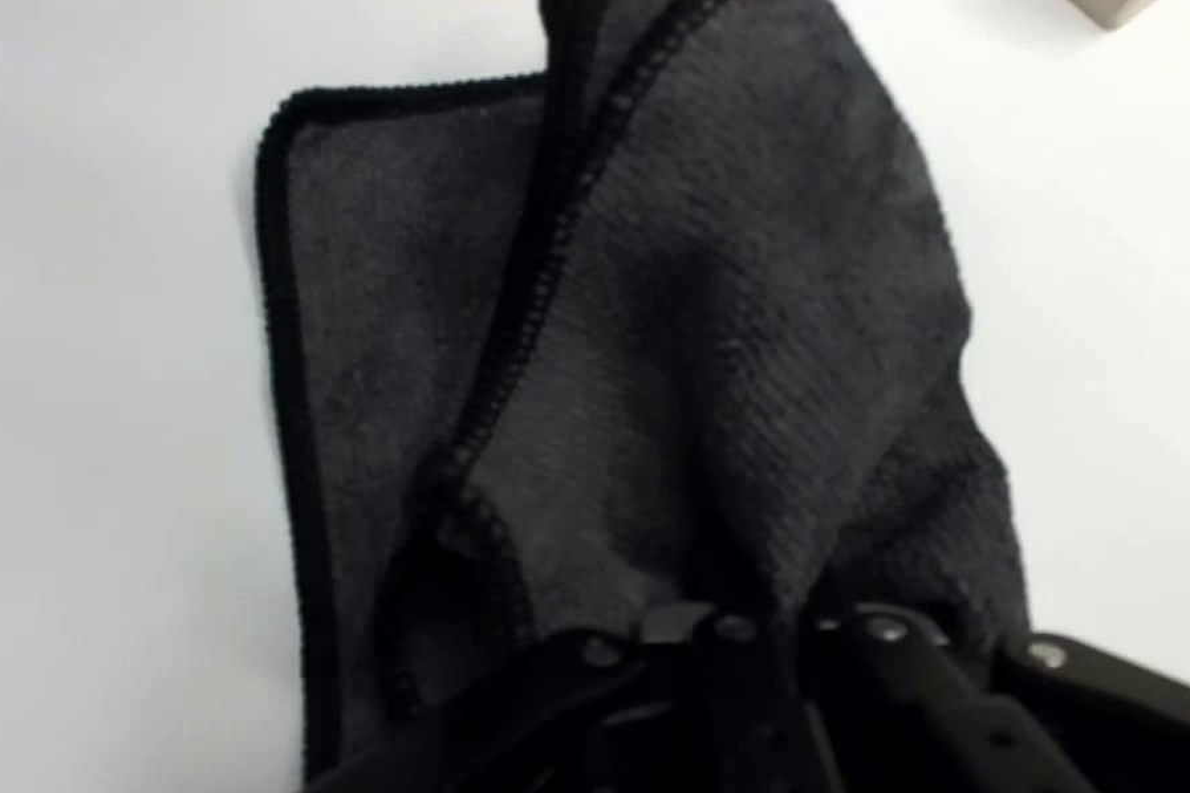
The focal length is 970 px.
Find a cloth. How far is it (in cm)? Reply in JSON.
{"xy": [614, 301], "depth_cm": 14.2}
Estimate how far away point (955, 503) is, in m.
0.142
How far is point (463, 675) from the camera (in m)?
0.158
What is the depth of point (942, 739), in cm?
9.7
